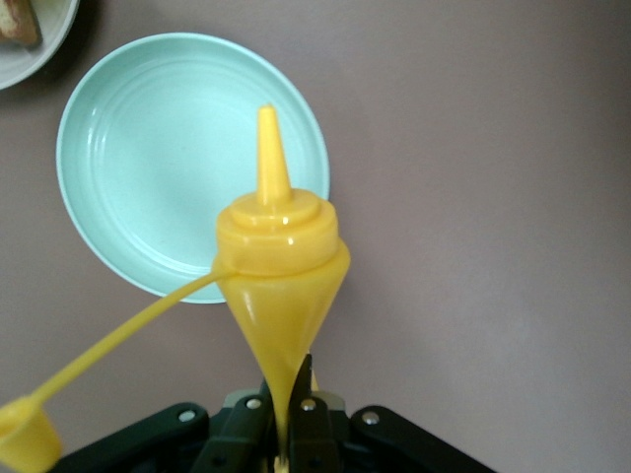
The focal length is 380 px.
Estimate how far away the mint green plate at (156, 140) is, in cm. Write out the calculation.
Physical size ≈ 19.0 cm
Opposite edges: (71, 217), (288, 81)
Size in pixels = √((288 − 71)² + (217 − 81)²) = 256 px
Distance = focal length × physical size ÷ size in pixels = 380 × 19.0 ÷ 256 = 28.2 cm
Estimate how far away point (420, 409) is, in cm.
38.3
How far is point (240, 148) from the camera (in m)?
0.294
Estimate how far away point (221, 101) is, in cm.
28.2
